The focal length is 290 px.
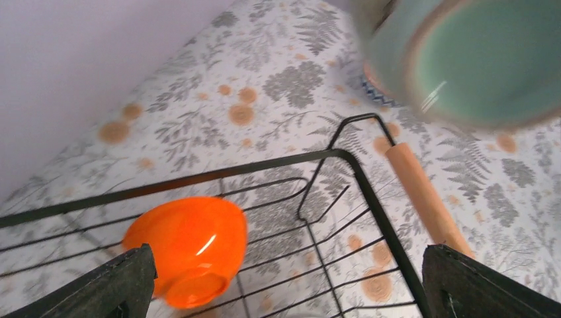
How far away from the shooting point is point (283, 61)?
523 mm

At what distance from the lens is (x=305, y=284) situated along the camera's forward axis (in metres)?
0.346

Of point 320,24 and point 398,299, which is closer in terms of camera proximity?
point 398,299

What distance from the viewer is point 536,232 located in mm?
442

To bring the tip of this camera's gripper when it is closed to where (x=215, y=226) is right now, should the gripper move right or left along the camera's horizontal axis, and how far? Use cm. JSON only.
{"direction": "left", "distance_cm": 5.9}

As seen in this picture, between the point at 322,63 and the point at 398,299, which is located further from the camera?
the point at 322,63

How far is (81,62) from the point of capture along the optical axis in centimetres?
33.3

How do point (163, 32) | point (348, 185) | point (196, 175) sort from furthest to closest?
point (163, 32) > point (348, 185) > point (196, 175)

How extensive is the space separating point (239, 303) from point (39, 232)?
24.1 cm

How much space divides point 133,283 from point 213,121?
1.206 feet

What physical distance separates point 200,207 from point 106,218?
17.3 centimetres

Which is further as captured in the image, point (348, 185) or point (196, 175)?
point (348, 185)

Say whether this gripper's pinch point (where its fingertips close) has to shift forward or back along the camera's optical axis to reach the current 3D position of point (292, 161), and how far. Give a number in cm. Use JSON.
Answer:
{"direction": "forward", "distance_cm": 15.0}

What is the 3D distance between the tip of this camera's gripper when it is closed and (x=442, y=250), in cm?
4.8

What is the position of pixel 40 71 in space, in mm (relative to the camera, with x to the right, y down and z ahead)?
(-251, -91, 295)

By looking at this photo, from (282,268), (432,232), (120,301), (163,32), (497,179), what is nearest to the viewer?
(120,301)

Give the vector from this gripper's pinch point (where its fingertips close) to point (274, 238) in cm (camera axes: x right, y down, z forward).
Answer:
(-1.1, 6.8, 27.2)

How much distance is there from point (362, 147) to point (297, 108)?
0.404 ft

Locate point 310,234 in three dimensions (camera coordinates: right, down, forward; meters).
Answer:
(0.038, 0.100, 0.377)

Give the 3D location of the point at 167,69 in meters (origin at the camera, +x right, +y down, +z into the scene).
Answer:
(-0.187, -0.144, 0.466)

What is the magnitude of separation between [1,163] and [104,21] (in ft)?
0.633

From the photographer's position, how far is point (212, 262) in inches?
9.40

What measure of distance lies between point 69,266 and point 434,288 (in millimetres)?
368

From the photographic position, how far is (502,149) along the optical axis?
51.6cm

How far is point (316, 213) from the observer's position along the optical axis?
39.3 centimetres

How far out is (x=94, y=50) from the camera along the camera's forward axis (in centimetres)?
34.2

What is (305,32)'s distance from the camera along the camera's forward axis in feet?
1.877
